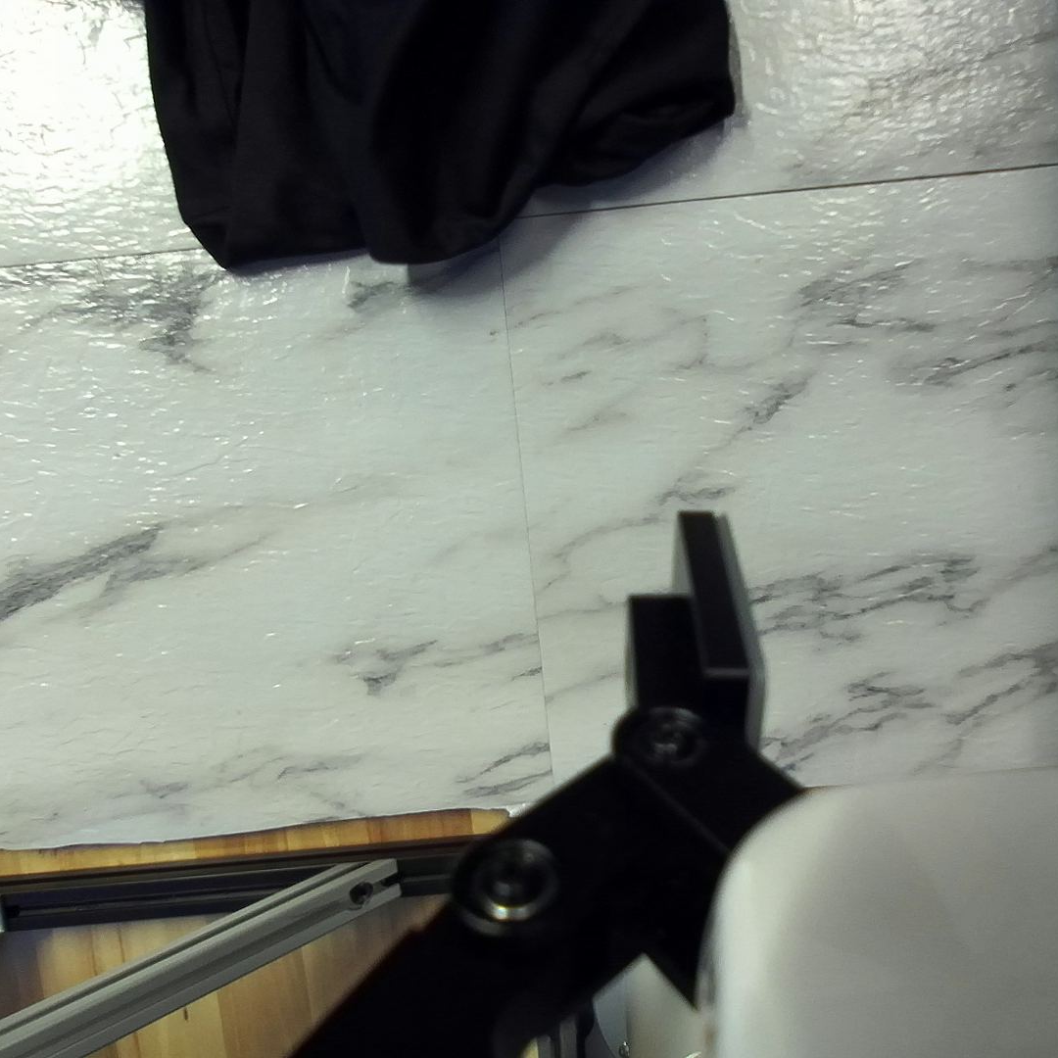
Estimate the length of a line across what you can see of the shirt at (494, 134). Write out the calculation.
Real size ~ 22.8 cm
Edge pixels: (163, 134), (694, 134)
Apparent size = 694 - 163 = 531 px
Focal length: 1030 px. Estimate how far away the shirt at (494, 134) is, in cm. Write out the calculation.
Distance from the camera = focal length * real size / apparent size = 1030 * 22.8 / 531 = 44.2 cm
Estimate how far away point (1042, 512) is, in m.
0.48
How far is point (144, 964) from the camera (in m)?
0.42
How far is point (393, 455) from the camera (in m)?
0.47
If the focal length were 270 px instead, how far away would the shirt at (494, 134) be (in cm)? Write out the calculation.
Distance from the camera = focal length * real size / apparent size = 270 * 22.8 / 531 = 11.6 cm
